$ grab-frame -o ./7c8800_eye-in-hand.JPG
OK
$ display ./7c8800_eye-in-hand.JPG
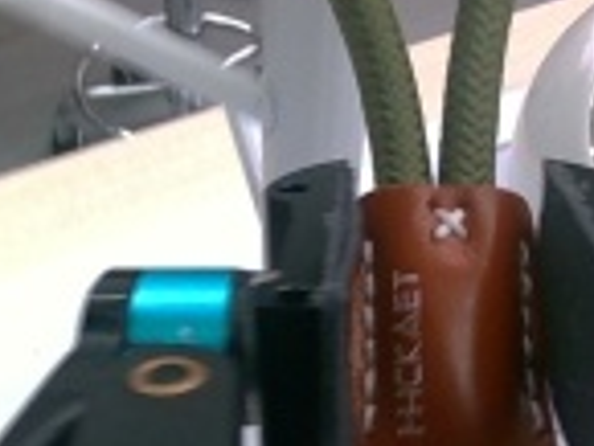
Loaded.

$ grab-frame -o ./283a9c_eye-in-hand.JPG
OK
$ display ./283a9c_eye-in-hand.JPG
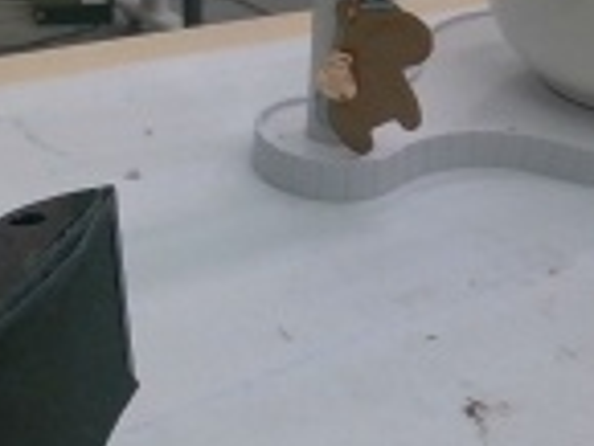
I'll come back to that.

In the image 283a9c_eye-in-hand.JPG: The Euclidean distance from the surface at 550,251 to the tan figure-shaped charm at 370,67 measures 0.088 m.
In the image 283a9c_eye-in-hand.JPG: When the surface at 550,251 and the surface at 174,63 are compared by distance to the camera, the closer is the surface at 550,251.
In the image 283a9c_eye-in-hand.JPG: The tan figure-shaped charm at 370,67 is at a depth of 0.302 m.
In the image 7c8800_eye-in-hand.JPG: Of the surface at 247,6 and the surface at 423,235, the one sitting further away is the surface at 247,6.
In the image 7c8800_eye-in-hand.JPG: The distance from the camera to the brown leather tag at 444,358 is 0.097 m.
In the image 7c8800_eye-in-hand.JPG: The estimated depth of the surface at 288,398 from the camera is 0.080 m.
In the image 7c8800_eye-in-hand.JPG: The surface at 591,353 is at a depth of 0.085 m.
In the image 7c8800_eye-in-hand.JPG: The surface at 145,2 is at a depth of 1.680 m.
